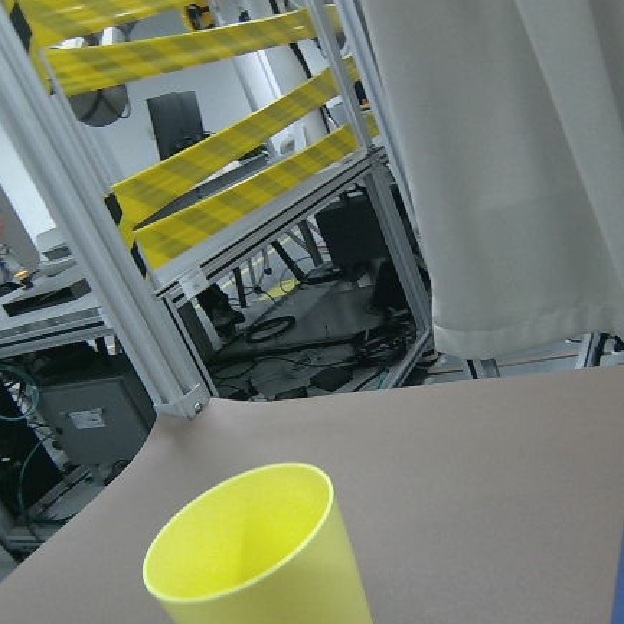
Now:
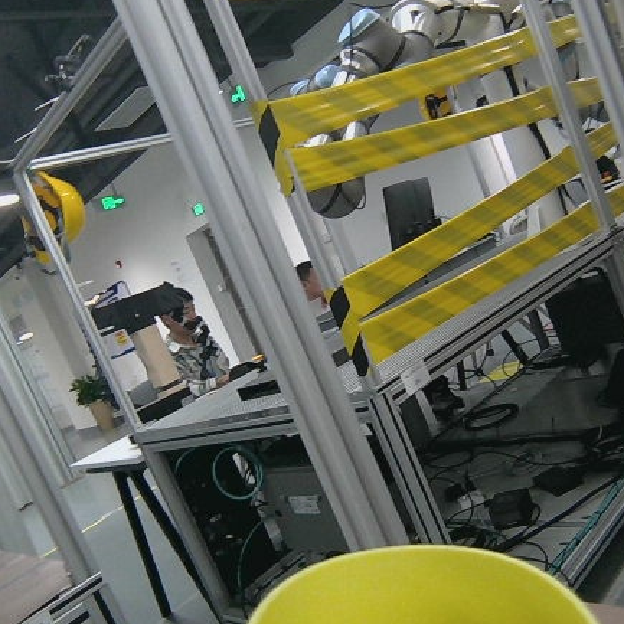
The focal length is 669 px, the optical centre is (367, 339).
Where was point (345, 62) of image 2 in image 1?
out of view
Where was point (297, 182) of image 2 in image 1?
[56, 85]
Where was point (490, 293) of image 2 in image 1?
[261, 205]
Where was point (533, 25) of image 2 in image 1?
out of view
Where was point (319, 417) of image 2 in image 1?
[110, 281]
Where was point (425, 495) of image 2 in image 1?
[208, 390]
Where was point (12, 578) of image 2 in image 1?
out of view
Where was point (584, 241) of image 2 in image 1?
[345, 159]
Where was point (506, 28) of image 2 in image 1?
out of view
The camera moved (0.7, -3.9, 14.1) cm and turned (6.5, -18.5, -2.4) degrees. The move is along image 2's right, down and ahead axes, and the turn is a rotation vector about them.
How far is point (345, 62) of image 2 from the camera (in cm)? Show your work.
In image 1: out of view, so can't triangulate
Depth by eye ≈ 176.1 cm
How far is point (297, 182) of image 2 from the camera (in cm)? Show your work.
In image 1: (56, 85)
Lens distortion: small
Without the rotation = (56, 85) rotated by (-6.5, 18.5, 2.4) degrees = (306, 179)
Disparity in x = 306 − 297 = 9 px, too small to triangulate
Depth by eye ≈ 129.4 cm
